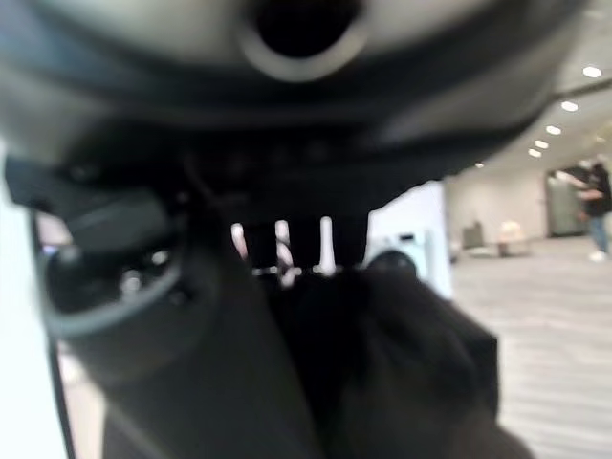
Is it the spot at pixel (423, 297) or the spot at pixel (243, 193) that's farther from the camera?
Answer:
The spot at pixel (423, 297)
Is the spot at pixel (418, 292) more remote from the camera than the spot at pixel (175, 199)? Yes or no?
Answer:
Yes
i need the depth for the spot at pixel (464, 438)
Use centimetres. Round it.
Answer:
7 centimetres
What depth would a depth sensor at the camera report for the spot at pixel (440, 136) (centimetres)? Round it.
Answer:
6 centimetres
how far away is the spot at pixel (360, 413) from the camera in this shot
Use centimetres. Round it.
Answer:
7 centimetres
